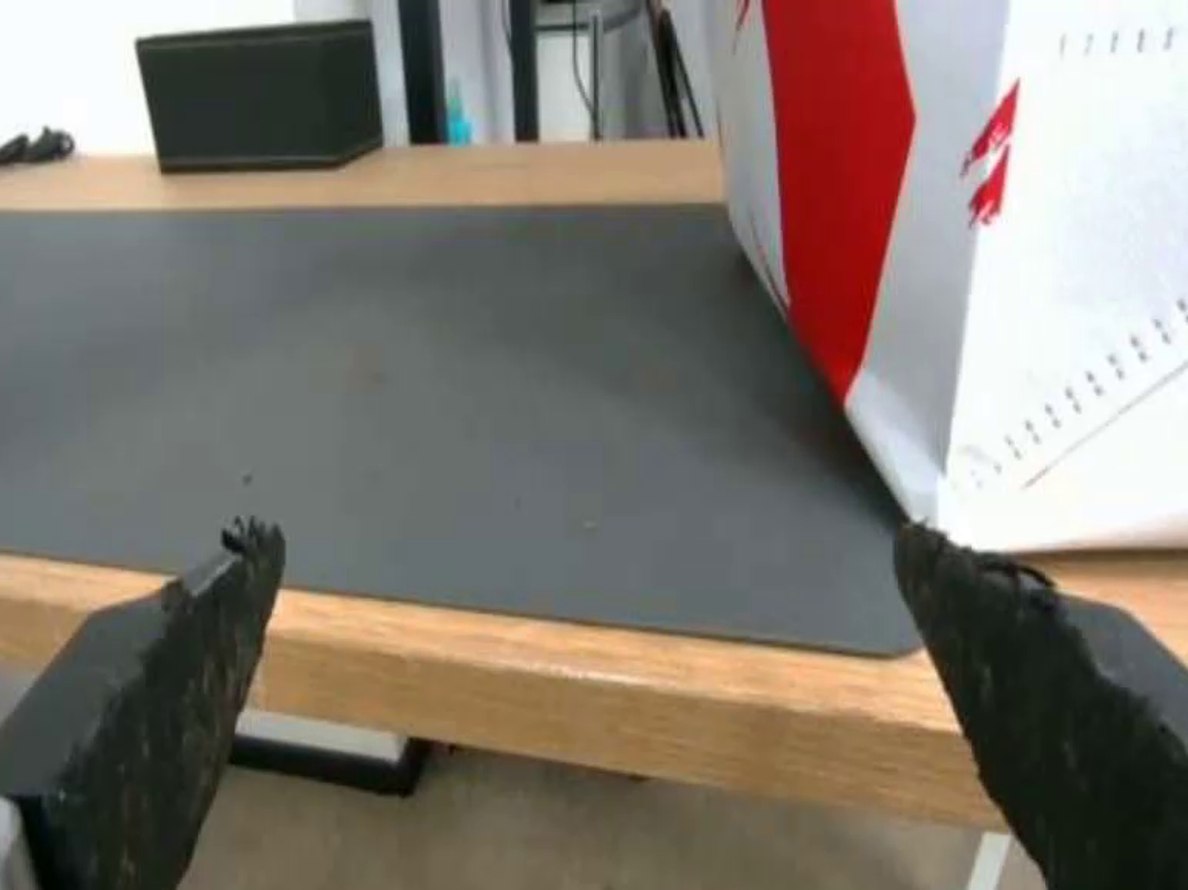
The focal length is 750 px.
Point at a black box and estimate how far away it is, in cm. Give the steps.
Location: (261, 97)
Edges: (149, 109), (377, 90)
Apparent size = sqrt((377 - 149)**2 + (109 - 90)**2) = 229 px
Real size ~ 22.8 cm
Depth = focal length * real size / apparent size = 750 * 22.8 / 229 = 74.7 cm
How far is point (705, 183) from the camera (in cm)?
58.3
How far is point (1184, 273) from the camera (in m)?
0.192
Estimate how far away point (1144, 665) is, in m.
0.087
